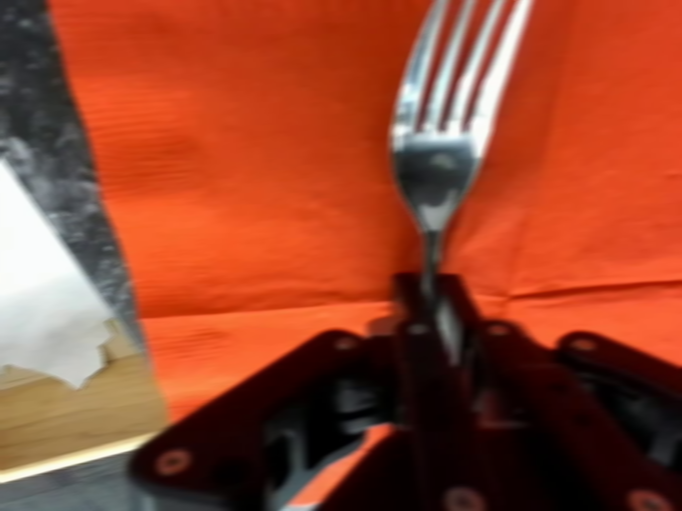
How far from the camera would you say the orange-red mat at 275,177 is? ~15.0 cm
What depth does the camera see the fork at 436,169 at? ~14.7 cm
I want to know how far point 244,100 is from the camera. ~13.7 cm
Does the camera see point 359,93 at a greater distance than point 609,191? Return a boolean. false
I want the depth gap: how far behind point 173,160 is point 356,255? ~2.2 cm
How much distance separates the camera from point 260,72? ~13.3 cm
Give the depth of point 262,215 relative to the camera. ~15.7 cm
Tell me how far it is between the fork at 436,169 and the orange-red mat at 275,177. ~4.6 cm
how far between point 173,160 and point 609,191 ~12.8 cm
